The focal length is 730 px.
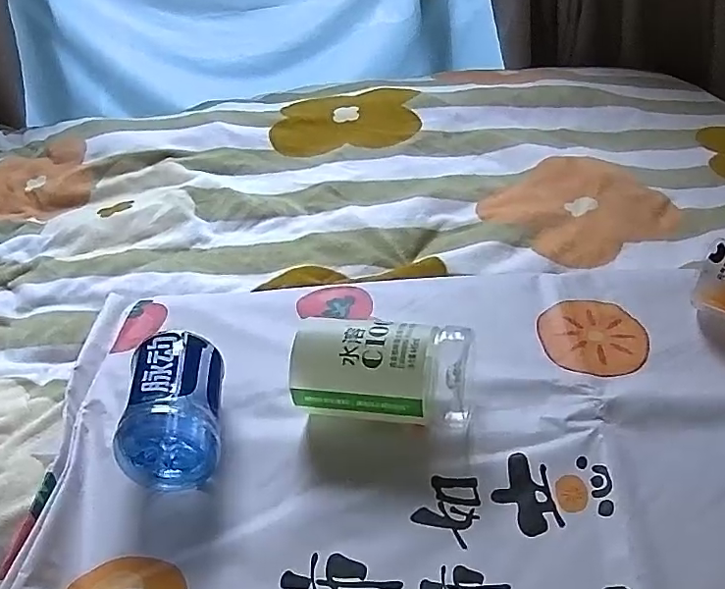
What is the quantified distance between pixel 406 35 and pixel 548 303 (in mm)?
1307

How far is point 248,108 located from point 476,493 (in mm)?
1105

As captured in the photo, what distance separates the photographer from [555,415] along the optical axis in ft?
1.483

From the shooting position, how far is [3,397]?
815mm

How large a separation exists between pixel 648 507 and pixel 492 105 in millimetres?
1019

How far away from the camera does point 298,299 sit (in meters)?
0.584

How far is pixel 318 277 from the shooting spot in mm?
944

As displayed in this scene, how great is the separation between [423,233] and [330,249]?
12.9 centimetres

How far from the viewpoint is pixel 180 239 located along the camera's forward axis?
3.491ft

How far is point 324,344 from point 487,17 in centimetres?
143.1

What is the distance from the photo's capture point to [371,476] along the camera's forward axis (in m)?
0.428

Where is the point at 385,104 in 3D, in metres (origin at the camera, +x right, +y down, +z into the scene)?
(0.039, -0.348, 1.305)

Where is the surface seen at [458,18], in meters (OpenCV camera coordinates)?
(0.227, -0.682, 1.689)

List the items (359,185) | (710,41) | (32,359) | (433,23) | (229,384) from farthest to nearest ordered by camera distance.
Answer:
(433,23)
(710,41)
(359,185)
(32,359)
(229,384)

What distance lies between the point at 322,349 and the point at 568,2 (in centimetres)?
138.5

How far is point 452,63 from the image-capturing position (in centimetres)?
174.8

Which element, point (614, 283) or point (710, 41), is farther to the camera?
point (710, 41)

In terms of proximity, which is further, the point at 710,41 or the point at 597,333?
the point at 710,41

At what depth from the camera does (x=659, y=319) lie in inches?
20.59

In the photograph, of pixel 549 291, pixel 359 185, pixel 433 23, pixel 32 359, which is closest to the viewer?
pixel 549 291

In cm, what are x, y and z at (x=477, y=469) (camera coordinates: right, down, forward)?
(6.9, 10.3, 42.3)

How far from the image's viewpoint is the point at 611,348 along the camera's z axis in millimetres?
500

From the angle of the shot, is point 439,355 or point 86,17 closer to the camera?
point 439,355
